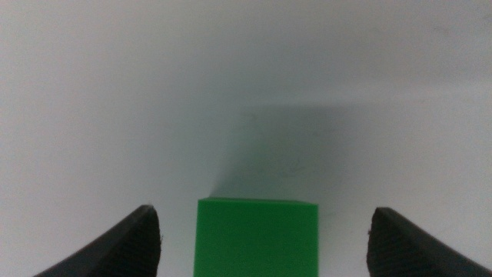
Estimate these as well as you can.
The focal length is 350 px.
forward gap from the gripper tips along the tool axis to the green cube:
2 cm
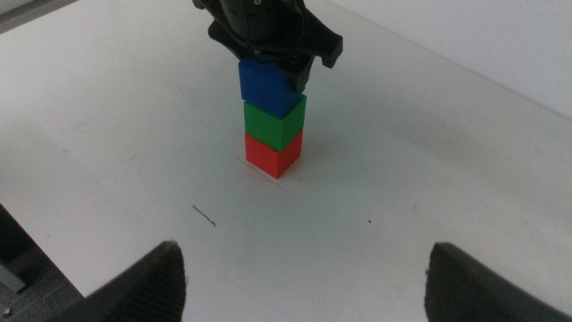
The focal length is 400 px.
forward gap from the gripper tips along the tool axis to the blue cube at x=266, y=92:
29 cm
